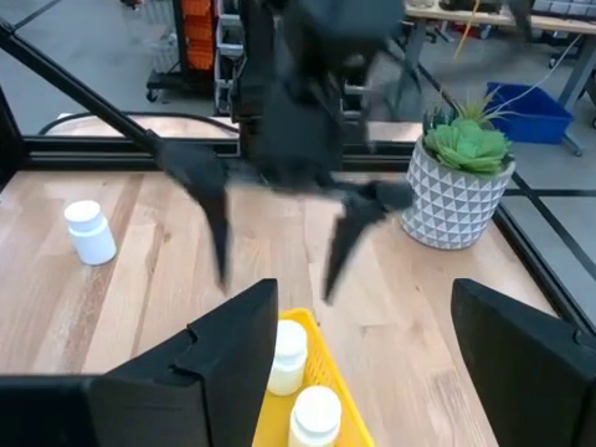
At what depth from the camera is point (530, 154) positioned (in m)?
2.54

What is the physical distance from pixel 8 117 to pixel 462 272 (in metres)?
0.66

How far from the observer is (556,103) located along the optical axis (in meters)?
2.70

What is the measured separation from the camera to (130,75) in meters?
3.03

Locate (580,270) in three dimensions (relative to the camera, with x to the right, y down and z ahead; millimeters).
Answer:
(1288, 212, 1730)

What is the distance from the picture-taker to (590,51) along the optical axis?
2.50 m

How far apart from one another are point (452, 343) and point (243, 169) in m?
0.30

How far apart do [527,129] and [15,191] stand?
2.91 m

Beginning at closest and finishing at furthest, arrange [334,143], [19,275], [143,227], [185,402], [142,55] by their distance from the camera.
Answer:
[185,402], [334,143], [19,275], [143,227], [142,55]

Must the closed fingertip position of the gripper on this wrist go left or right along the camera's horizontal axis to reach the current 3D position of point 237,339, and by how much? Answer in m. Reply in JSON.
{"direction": "left", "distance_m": 0.029}

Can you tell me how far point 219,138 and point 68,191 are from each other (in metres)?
0.24

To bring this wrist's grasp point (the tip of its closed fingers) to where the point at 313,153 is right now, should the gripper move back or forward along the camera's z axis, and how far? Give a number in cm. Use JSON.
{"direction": "forward", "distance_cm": 17.0}

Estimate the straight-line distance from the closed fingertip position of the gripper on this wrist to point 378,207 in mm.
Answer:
182

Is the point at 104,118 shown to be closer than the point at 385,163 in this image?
Yes

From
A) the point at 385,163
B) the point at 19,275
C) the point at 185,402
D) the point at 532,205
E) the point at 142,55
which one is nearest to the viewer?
the point at 185,402

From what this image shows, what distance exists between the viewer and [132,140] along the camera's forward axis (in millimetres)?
616

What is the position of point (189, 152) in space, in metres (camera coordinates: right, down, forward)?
(-0.072, -0.047, 0.272)

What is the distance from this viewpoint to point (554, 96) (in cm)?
299.8

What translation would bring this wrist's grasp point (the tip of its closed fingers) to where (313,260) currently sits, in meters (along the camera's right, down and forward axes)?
(0.003, 0.028, 0.409)

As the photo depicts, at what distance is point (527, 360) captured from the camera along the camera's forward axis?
6.9 cm

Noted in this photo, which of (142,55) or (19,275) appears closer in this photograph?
(19,275)

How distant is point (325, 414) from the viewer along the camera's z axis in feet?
0.97

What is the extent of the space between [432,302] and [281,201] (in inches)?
10.33

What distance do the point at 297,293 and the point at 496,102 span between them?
9.573 ft

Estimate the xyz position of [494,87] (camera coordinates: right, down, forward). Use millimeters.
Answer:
(1483, -1025, 2919)

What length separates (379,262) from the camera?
52.1cm

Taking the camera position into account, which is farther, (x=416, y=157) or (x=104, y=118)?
(x=104, y=118)
